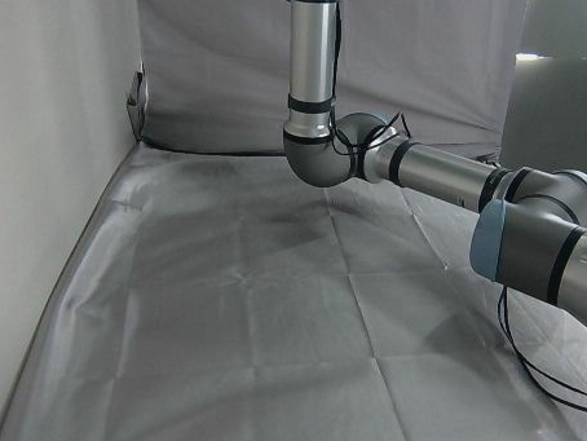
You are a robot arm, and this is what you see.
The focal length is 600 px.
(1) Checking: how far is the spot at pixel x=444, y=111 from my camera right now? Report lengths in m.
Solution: 1.534
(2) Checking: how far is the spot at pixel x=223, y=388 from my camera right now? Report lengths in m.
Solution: 0.818
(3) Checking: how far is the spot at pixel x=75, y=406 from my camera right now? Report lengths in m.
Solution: 0.769
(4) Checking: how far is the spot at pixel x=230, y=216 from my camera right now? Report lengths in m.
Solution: 1.224
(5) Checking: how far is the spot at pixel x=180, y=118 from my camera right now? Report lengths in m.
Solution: 1.527
